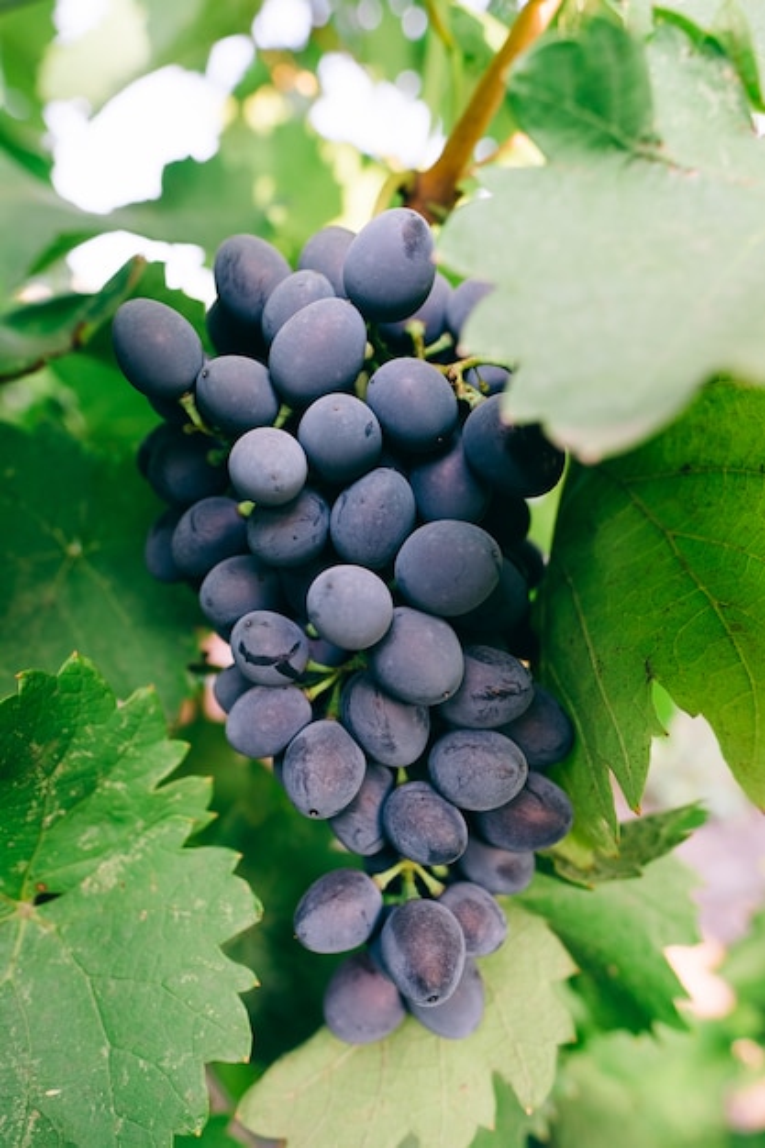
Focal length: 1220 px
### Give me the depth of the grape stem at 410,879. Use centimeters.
29 centimeters

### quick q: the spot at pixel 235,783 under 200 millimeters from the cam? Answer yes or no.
no

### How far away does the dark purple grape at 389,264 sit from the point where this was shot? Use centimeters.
26 centimeters

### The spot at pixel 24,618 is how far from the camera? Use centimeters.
35 centimeters

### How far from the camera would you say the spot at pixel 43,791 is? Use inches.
12 inches

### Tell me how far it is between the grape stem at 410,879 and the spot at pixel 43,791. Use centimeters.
9 centimeters

